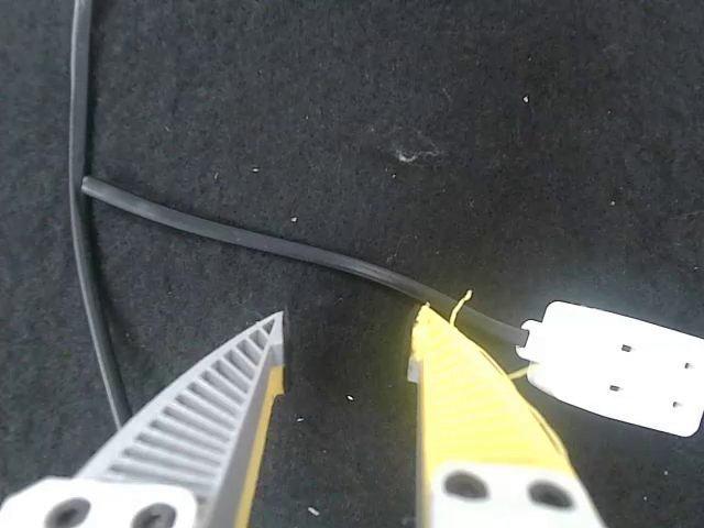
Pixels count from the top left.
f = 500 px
> What distance is there between the surface at (398,499) and the socket at (616,369)? Report lengths in inches. Round it.
3
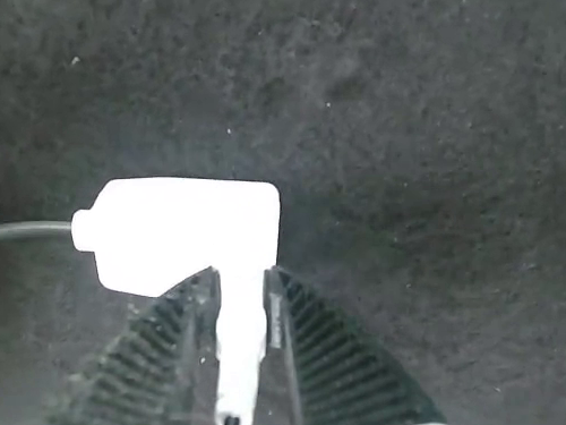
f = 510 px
> What distance is there between the surface at (457,180) and the held plug at (239,362)? Report lengths in inches. Round it.
3
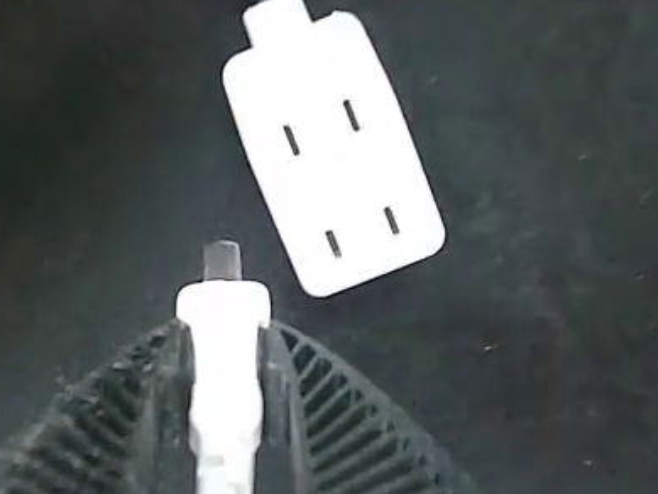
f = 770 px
> What distance is there between the white two-prong plug at (224,389) and the surface at (550,486)? Report lengths in inches. Round it.
4
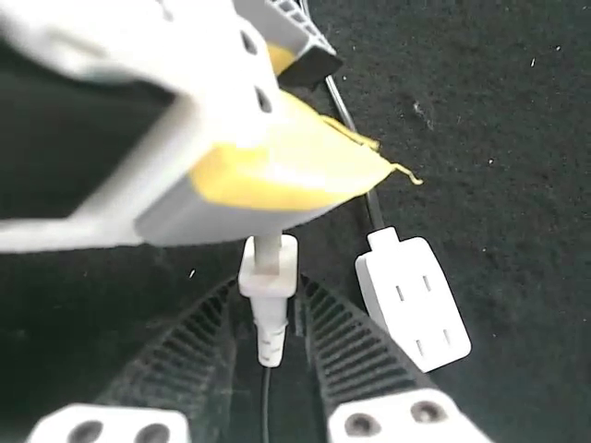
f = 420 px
> What distance is there between the surface at (84,343) and the white held plug at (267,274)? Report lengths in inches. Round it.
3
